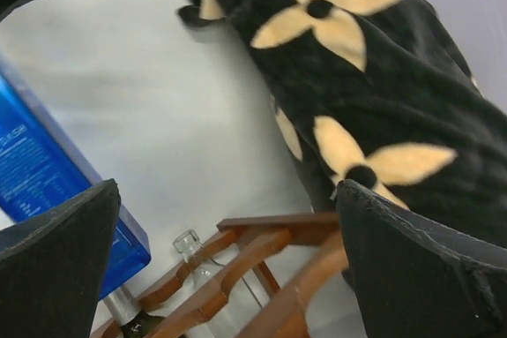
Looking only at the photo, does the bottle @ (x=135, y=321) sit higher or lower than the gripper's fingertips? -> The bottle @ (x=135, y=321) is lower in the photo.
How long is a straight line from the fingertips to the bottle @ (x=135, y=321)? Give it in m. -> Looks like 0.317 metres.
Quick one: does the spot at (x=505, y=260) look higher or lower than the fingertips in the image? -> In the image, the spot at (x=505, y=260) appears lower than the fingertips.
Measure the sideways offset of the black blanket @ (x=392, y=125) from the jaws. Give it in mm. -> About 163 millimetres right.
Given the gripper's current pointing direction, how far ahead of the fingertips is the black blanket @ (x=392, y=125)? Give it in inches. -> Roughly 6.8 inches ahead of the tips.
